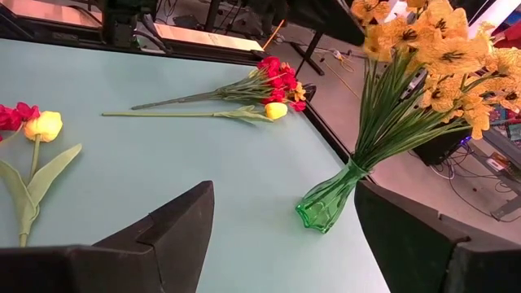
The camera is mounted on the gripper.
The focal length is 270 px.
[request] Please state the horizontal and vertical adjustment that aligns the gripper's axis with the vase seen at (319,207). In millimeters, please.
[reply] 64 mm to the right, 152 mm down.
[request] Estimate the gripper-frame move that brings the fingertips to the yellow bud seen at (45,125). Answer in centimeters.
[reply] 27.2 cm to the left, 3.1 cm down, 20.3 cm forward.
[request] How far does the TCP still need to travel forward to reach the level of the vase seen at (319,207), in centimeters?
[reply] 21.5 cm.
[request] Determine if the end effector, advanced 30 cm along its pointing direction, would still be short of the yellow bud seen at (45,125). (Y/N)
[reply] N.
